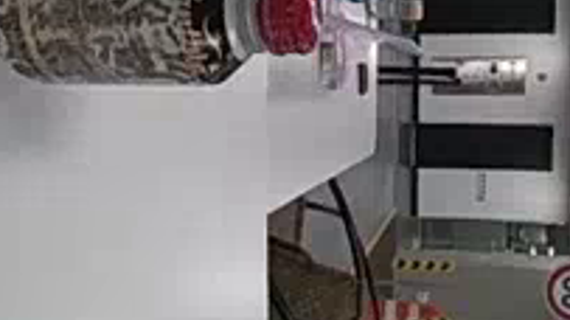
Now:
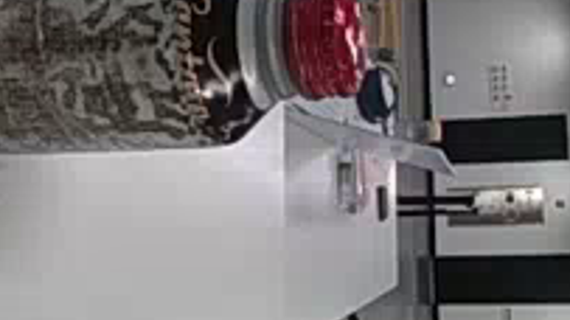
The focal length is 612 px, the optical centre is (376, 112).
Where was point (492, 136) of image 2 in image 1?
[480, 7]
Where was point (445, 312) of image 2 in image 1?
[423, 175]
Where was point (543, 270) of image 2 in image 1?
[520, 139]
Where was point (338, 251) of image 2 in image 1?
[318, 124]
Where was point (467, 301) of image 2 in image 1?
[445, 166]
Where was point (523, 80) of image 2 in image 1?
out of view
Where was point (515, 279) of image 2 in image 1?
[492, 147]
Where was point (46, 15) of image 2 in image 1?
out of view
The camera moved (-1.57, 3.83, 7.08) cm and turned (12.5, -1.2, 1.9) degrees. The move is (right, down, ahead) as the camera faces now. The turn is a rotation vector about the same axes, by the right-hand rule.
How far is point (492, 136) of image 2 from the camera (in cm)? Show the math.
Match in image 1: (480, 7)
Lens distortion: small
Corrected for the turn = (480, 7) rotated by (-12.5, 1.2, -1.9) degrees = (490, 138)
Shift in x = 490 - 492 = -2 px, too small to triangulate
Depth ≈ 899.0 cm
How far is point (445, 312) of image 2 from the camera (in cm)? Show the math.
Match in image 1: (423, 175)
Lens distortion: small
Corrected for the turn = (423, 175) rotated by (-12.5, 1.2, -1.9) degrees = (443, 314)
Shift in x = 443 - 445 = -2 px, too small to triangulate
Depth ≈ 873.2 cm
